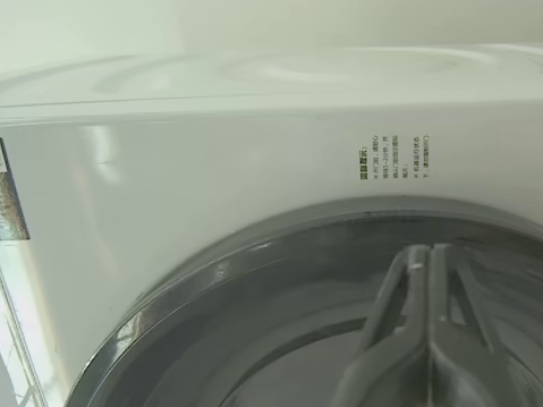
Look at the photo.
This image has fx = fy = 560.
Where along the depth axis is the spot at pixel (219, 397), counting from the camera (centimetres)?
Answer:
Looks like 44.9 cm.
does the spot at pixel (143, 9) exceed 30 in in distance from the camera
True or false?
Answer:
true
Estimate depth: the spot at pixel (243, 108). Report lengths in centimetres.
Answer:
Close to 38.9 cm.
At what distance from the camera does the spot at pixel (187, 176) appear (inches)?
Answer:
About 15.9 in.
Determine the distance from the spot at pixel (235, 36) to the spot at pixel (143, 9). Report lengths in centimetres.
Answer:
14.1 cm or so.
